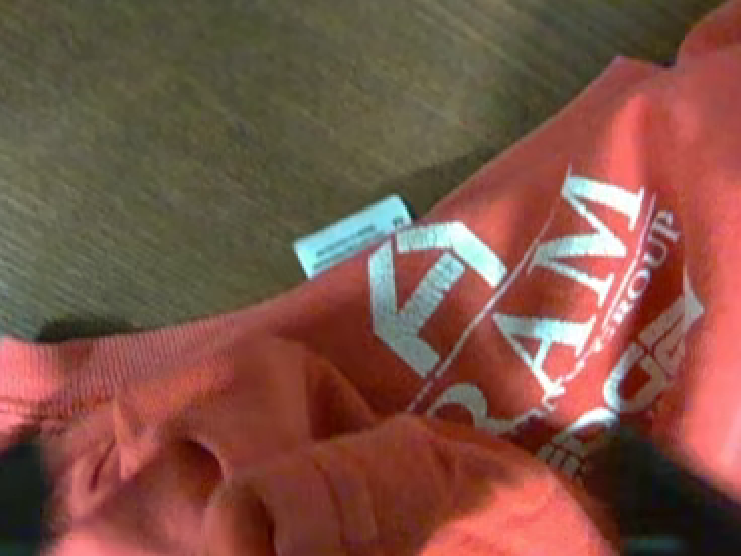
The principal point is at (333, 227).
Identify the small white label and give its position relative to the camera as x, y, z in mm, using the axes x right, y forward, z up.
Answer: -1, 184, -6
